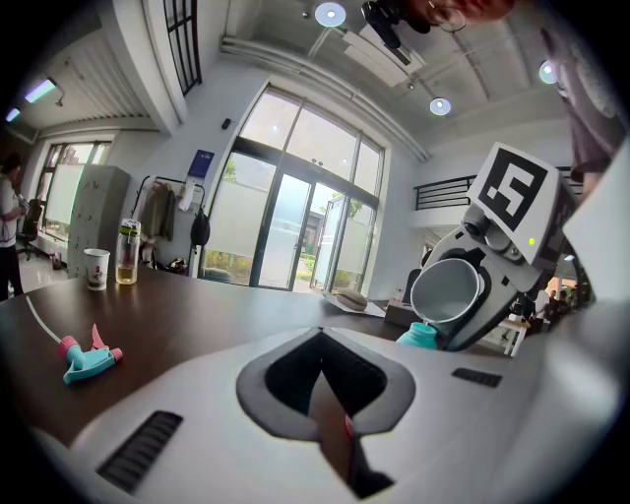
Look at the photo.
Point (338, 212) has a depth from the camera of 10 ft.
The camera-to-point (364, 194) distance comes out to 11 ft.
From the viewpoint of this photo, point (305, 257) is 10 ft away.
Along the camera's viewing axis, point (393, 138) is 10 ft out.
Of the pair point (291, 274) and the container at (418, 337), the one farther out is point (291, 274).
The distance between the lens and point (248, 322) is 1 ft.
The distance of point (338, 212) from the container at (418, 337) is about 11 ft.
